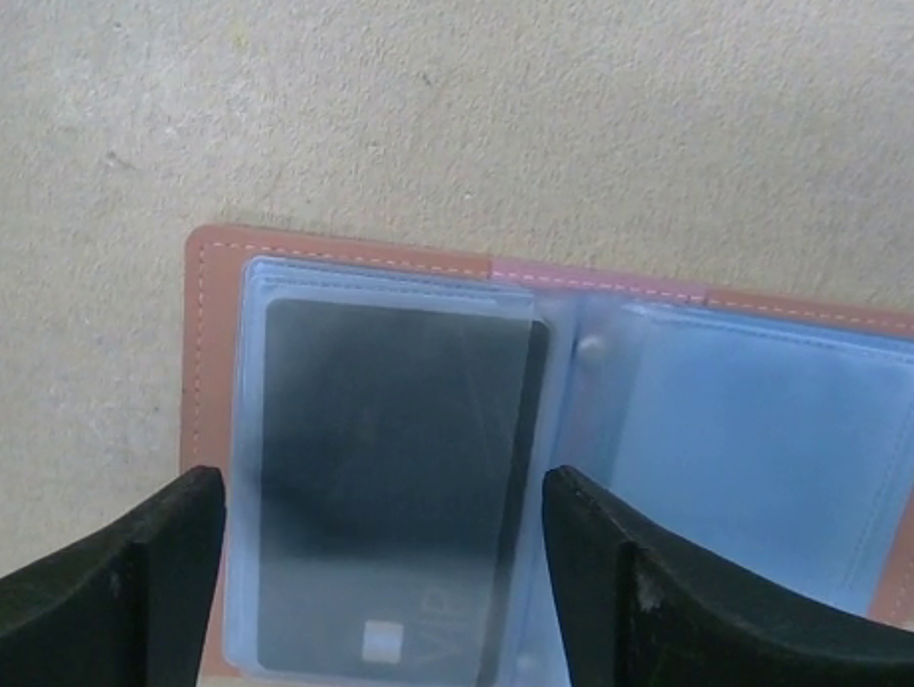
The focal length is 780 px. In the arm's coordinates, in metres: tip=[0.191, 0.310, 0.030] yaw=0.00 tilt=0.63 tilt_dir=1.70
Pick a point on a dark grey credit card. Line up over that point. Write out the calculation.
Dark grey credit card: at (400, 412)
Where the gripper would land: (389, 464)
Error right in the picture: about 0.002 m
Error up in the picture: about 0.011 m
Picture right, in the arm's axes = (cos(yaw), sin(yaw)) = (cos(0.00), sin(0.00)) = (1.000, 0.000)
Picture up, in the arm's axes = (-sin(yaw), cos(yaw)) = (0.000, 1.000)
Move = error right * picture right + error up * picture up = 0.002 * (1.000, 0.000) + 0.011 * (0.000, 1.000) = (0.002, 0.011) m
New position = tip + move = (0.191, 0.310) + (0.002, 0.011) = (0.193, 0.321) m
Length of the move = sqrt(0.002^2 + 0.011^2) = 0.011 m
Already lined up (within 0.02 m)? 0.011 < 0.02, so yes
